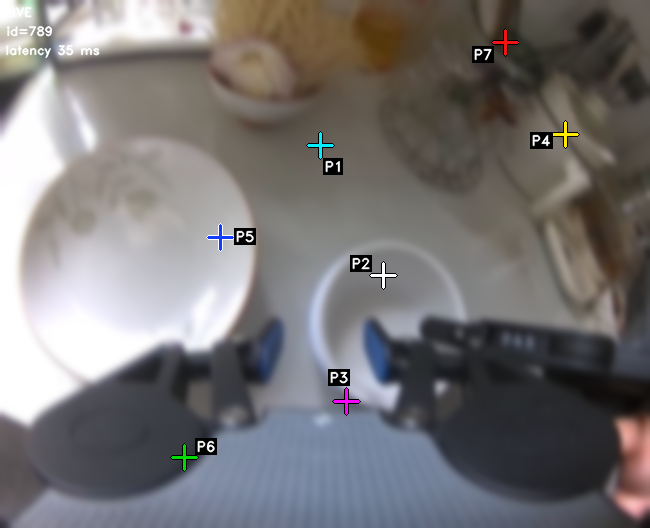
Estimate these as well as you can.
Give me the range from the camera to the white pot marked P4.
311 mm.
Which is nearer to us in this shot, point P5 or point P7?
Point P5.
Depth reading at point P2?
221 mm.
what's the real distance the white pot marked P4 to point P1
355 mm.
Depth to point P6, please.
44 mm.
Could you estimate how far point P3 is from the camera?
234 mm.
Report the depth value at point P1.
319 mm.
